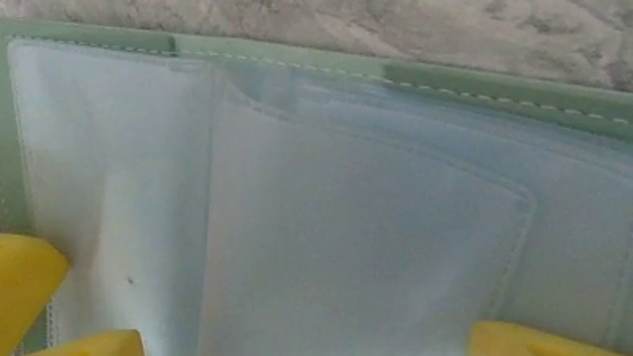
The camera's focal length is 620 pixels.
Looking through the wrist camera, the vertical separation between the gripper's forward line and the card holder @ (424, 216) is 1.6cm up.
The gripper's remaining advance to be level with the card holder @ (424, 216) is 1.3cm.
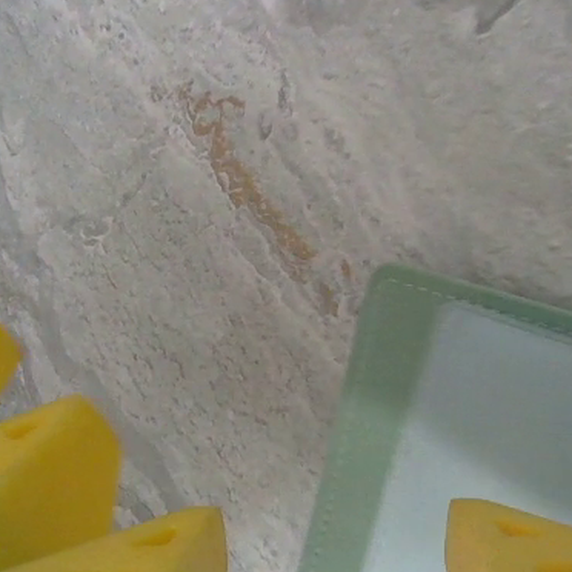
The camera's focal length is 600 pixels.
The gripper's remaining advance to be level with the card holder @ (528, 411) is 3.7cm.
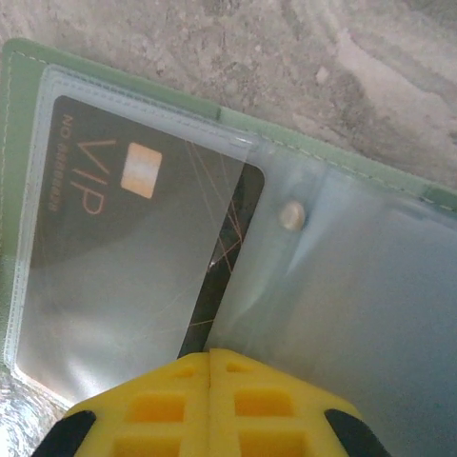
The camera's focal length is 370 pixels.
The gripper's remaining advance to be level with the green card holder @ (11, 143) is 4.1cm.
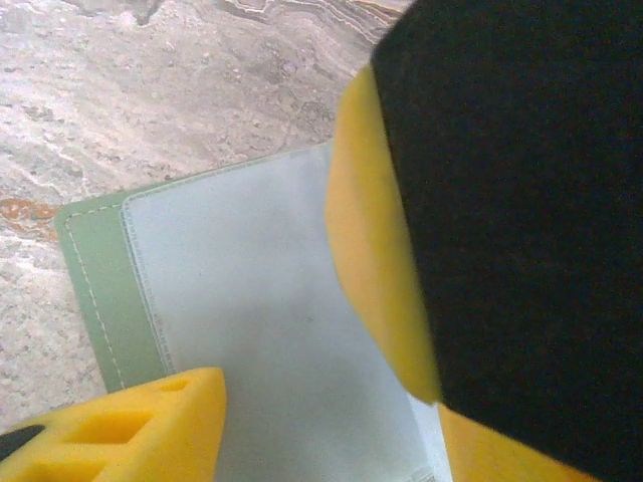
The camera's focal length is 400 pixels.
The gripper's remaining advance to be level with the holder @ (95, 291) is 1.7cm.
